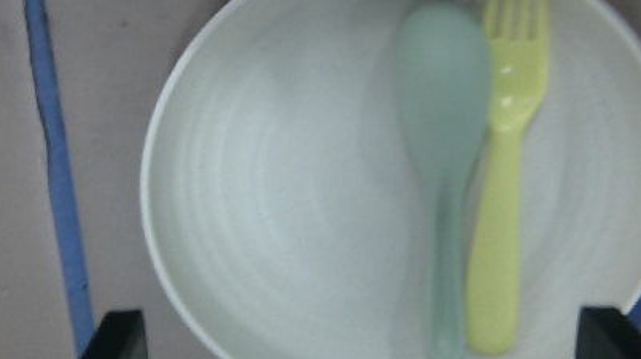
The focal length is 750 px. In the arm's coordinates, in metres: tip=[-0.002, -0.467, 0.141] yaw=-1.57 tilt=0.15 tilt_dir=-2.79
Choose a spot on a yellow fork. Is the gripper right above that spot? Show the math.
Yellow fork: at (514, 18)
Spot straight below the gripper: (324, 122)
Offset right in the image ≈ 0.067 m
Offset up in the image ≈ 0.043 m
Image right, in the arm's axes = (cos(yaw), sin(yaw)) = (cos(-1.57), sin(-1.57)) = (0.001, -1.000)
Image up, in the arm's axes = (-sin(yaw), cos(yaw)) = (1.000, 0.001)
Move = offset right · image right + offset up · image up = 0.067 · (0.001, -1.000) + 0.043 · (1.000, 0.001) = (0.043, -0.067) m
New position = tip + move = (-0.002, -0.467) + (0.043, -0.067) = (0.041, -0.534) m
Distance to move = √(0.043² + (-0.067)²) = 0.080 m
Lined up (within 0.02 m)? 0.080 ≥ 0.02, so no
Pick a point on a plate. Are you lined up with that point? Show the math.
Plate: at (285, 216)
Spot straight below the gripper: (324, 122)
Offset right in the image ≈ -0.017 m
Offset up in the image ≈ -0.041 m
Image right, in the arm's axes = (cos(yaw), sin(yaw)) = (cos(-1.57), sin(-1.57)) = (0.001, -1.000)
Image up, in the arm's axes = (-sin(yaw), cos(yaw)) = (1.000, 0.001)
Move = offset right · image right + offset up · image up = -0.017 · (0.001, -1.000) + (-0.041) · (1.000, 0.001) = (-0.041, 0.017) m
New position = tip + move = (-0.002, -0.467) + (-0.041, 0.017) = (-0.043, -0.450) m
Distance to move = √((-0.041)² + 0.017²) = 0.044 m
Lined up (within 0.02 m)? 0.044 ≥ 0.02, so no
